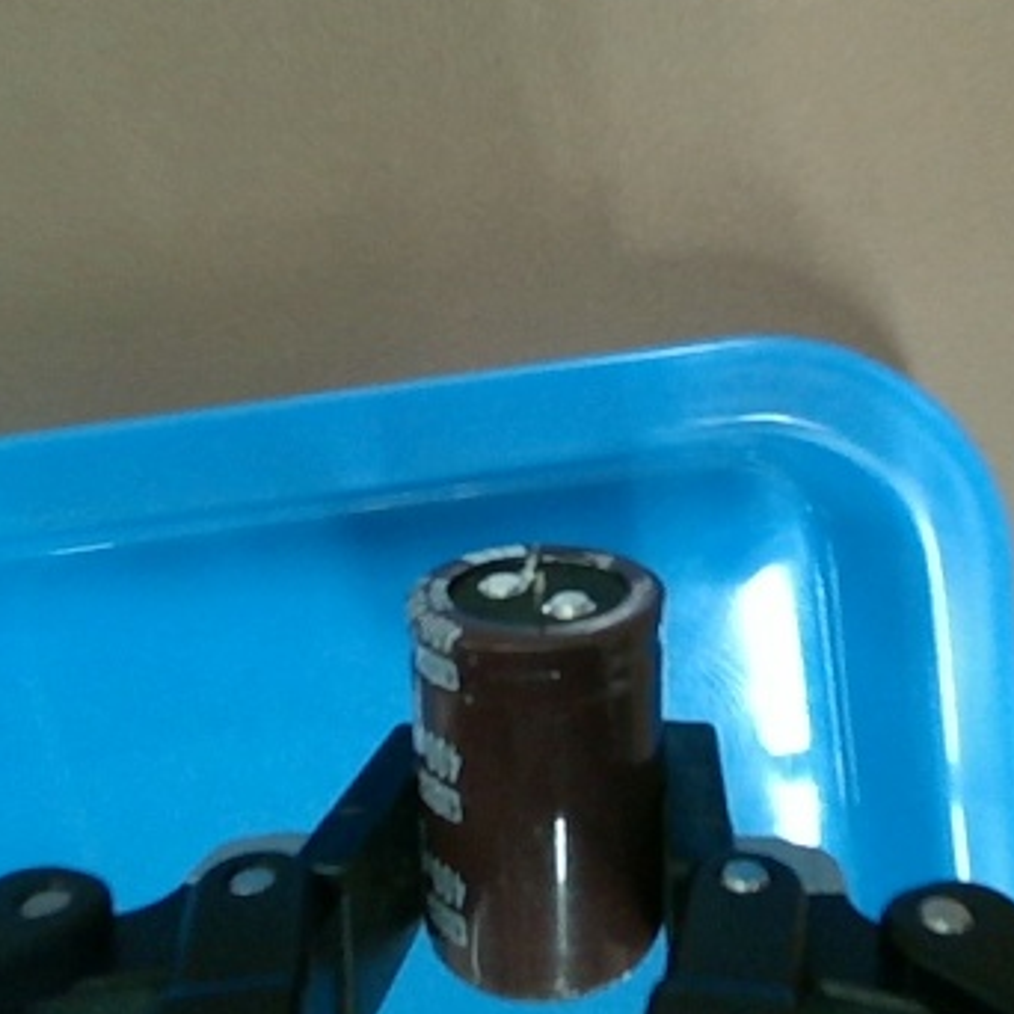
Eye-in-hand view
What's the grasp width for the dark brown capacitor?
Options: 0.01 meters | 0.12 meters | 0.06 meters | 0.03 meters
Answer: 0.03 meters
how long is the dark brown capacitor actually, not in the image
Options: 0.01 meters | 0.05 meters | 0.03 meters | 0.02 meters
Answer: 0.05 meters
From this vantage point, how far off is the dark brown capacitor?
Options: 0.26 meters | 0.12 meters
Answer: 0.12 meters
